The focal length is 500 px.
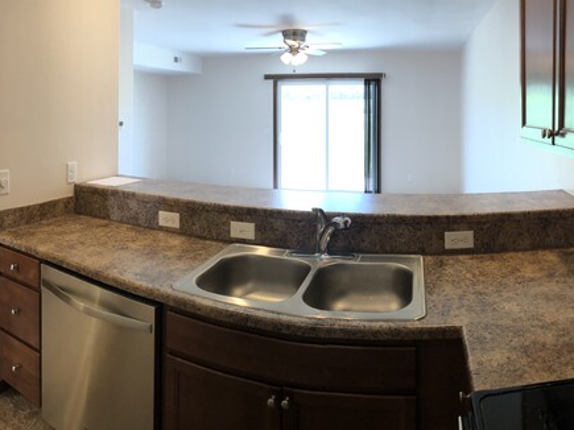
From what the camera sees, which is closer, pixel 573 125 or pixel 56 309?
pixel 573 125

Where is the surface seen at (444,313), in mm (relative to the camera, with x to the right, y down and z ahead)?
(408, 257, 1320)

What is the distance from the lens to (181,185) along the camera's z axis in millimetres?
2553

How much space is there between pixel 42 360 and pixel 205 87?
749cm

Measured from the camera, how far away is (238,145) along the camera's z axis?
29.4 feet

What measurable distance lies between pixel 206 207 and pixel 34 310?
0.83 meters

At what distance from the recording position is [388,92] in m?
8.21

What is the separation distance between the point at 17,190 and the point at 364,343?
1873mm

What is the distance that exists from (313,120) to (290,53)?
254 cm

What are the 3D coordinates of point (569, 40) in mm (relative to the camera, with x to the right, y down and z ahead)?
(838, -519, 1530)

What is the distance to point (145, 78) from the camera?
8.58 m

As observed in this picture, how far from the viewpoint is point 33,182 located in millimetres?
2414

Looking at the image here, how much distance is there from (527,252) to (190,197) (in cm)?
135

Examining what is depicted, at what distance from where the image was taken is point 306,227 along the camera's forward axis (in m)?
1.92

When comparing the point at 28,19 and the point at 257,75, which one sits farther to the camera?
the point at 257,75

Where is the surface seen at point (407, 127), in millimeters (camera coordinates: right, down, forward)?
(1935, -1415, 8226)

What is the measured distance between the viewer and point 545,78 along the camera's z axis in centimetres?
179

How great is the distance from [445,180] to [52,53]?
22.4 feet

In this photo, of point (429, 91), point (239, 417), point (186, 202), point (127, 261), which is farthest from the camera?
point (429, 91)

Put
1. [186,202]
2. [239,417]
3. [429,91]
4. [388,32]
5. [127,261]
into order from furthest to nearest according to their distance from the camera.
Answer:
1. [429,91]
2. [388,32]
3. [186,202]
4. [127,261]
5. [239,417]

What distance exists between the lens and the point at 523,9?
2.13 m

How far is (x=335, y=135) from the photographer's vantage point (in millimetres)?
8697

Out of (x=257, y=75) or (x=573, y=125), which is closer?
(x=573, y=125)
